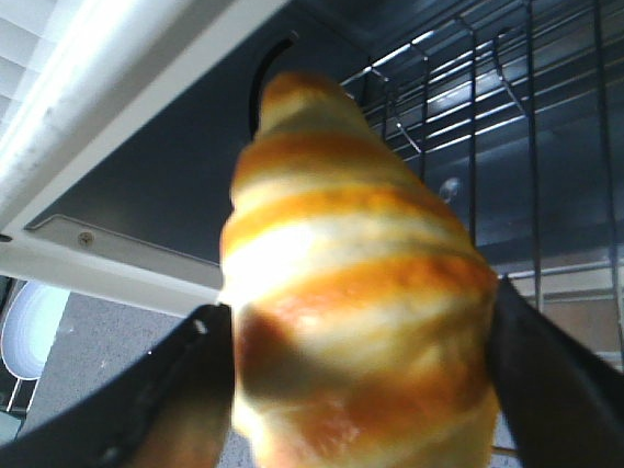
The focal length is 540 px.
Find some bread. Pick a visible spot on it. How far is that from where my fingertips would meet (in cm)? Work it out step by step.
Where the fingertips would meet: pixel (361, 340), depth ≈ 11.7 cm
Bread: pixel (359, 289), depth ≈ 10.5 cm
Forward = object depth − fingertip depth = 10.5 − 11.7 = -1.2 cm
Right of the fingertips ≈ -0.1 cm
Down from the fingertips ≈ -1.3 cm
Straight-line distance = √(forward² + right² + down²) = √((-1.2)² + (-0.1)² + (-1.3)²) = 1.8 cm
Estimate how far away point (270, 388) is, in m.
0.107
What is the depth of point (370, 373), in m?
0.102
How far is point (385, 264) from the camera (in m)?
0.108
